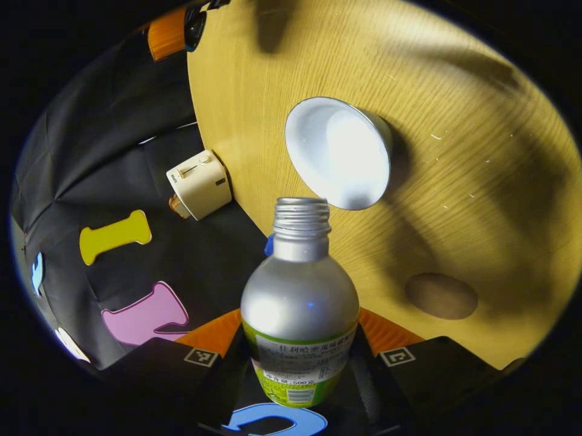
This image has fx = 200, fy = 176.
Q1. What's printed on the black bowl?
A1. The bowl is white inside rather than black, and no print can be seen on it.

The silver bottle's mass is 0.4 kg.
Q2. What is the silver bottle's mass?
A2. 0.4 kg

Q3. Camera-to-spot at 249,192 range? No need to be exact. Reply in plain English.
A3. Around 46 centimetres.

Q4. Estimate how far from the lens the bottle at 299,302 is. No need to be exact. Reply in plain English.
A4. I'd estimate 8 centimetres.

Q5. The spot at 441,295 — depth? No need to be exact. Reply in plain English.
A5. It's about 14 centimetres away.

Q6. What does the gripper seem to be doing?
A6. Holding or grasping a metallic bottle

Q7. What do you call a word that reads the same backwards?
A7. A palindrome

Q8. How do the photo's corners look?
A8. They are dark, since the wide round lens view doesn't fill the frame.

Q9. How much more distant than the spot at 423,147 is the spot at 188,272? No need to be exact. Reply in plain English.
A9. Estimated 35 centimetres.

